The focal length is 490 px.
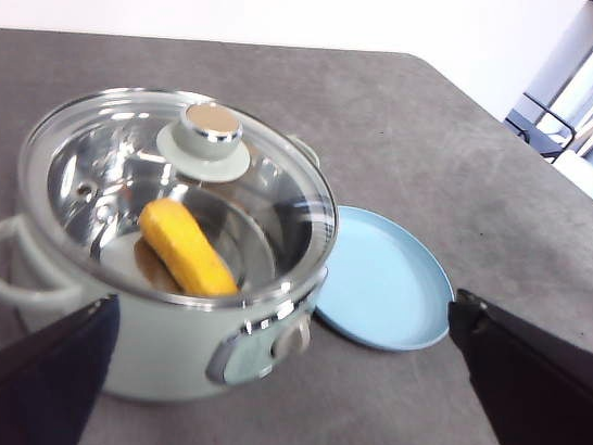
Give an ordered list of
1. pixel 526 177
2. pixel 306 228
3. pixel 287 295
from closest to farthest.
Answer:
1. pixel 287 295
2. pixel 306 228
3. pixel 526 177

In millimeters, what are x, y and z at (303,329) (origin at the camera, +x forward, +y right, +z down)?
(364, 5, 78)

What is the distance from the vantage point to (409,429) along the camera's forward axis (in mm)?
451

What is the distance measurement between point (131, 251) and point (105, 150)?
0.09 metres

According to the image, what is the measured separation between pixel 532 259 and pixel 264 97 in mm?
475

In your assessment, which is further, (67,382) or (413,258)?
(413,258)

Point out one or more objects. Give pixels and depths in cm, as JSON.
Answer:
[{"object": "yellow corn", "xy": [187, 249], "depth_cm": 39.5}, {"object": "steamer", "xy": [172, 271], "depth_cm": 40.2}]

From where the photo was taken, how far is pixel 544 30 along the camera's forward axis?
146.4 centimetres

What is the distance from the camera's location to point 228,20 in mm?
883

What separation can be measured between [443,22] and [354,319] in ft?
3.12

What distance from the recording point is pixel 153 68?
0.74m

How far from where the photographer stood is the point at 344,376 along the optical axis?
1.535ft

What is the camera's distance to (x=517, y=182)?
87.7 centimetres

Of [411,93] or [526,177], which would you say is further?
[411,93]

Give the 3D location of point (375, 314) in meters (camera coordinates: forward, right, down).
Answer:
(0.528, 0.083, 0.097)

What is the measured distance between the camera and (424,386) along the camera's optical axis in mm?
490

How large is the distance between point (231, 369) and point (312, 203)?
160 millimetres

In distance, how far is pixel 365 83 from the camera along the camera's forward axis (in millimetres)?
980
